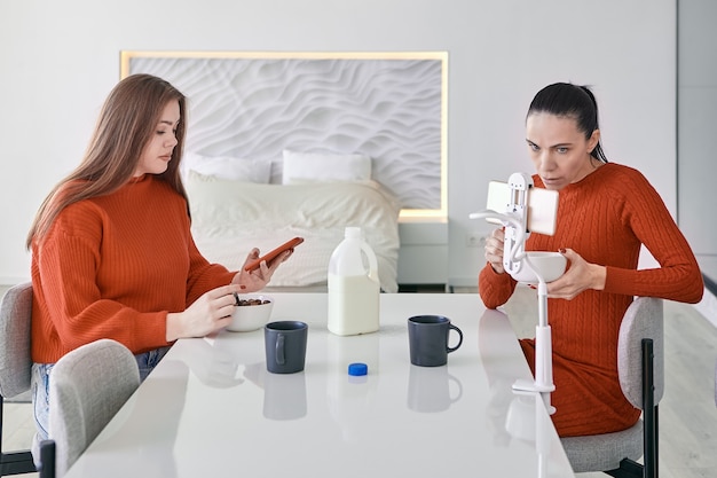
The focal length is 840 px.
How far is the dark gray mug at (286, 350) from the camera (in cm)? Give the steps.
Edges: (286, 320), (286, 374)
Physical span across the line of sight ≈ 9.1 cm
Apparent span = 374 - 320 = 54 px
Depth = focal length · physical span / apparent span = 840 · 9.1 / 54 = 141.6 cm
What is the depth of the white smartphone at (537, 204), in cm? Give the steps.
Edges: (486, 201), (557, 213)
Physical span across the line of sight ≈ 11.8 cm
Apparent span = √((557 - 486)² + (213 - 201)²) = 72 px
Depth = focal length · physical span / apparent span = 840 · 11.8 / 72 = 137.7 cm
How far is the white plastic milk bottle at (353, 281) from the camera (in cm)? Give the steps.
Edges: (354, 227), (353, 335)
Physical span across the line of sight ≈ 21.7 cm
Apparent span = √((354 - 353)² + (335 - 227)²) = 108 px
Depth = focal length · physical span / apparent span = 840 · 21.7 / 108 = 168.8 cm
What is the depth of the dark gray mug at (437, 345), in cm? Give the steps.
Edges: (408, 340), (463, 340)
Physical span across the line of sight ≈ 9.6 cm
Apparent span = 463 - 408 = 55 px
Depth = focal length · physical span / apparent span = 840 · 9.6 / 55 = 146.6 cm
